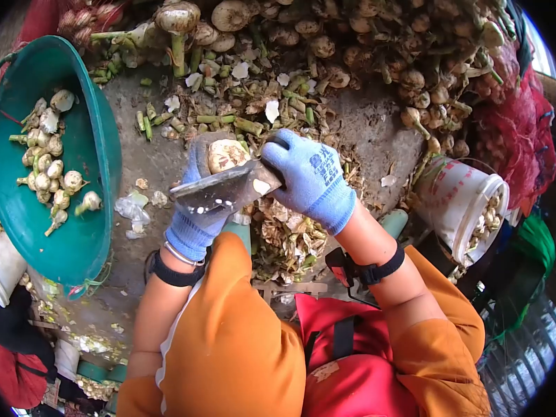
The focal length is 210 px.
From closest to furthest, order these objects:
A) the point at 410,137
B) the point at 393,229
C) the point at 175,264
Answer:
the point at 175,264, the point at 410,137, the point at 393,229

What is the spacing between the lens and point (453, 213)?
39.1 cm

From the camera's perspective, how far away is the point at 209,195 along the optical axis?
0.183 m

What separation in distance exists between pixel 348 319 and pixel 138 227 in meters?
0.511

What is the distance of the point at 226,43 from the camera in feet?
0.921

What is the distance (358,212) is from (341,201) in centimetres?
3.3

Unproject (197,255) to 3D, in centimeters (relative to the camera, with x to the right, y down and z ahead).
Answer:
(-9.4, 5.5, 23.3)

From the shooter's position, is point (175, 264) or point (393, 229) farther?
point (393, 229)

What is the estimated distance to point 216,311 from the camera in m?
0.185

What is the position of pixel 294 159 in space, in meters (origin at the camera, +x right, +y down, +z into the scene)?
(0.018, -0.052, 0.226)

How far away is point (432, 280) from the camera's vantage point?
363 mm

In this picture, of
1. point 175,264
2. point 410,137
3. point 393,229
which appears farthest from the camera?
point 393,229

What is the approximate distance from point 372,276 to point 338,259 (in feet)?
0.197

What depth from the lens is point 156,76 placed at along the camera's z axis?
31.8 cm

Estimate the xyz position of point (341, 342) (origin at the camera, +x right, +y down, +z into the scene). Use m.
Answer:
(0.102, 0.207, 0.274)

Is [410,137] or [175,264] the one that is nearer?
[175,264]

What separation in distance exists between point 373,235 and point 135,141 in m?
0.482

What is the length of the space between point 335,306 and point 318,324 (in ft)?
0.194

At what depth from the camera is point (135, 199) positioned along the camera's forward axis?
42.1cm

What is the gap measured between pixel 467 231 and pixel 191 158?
1.798ft

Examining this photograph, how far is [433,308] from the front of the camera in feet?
0.731

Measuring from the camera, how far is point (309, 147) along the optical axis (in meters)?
0.236
